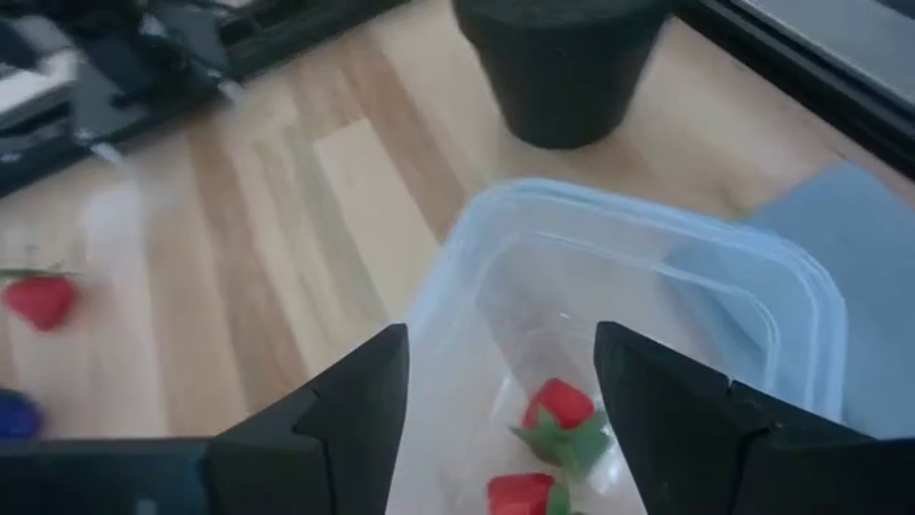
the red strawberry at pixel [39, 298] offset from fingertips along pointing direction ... 6.2 inches.
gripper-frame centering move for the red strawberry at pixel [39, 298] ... Left: 10.6 inches / down: 2.5 inches.
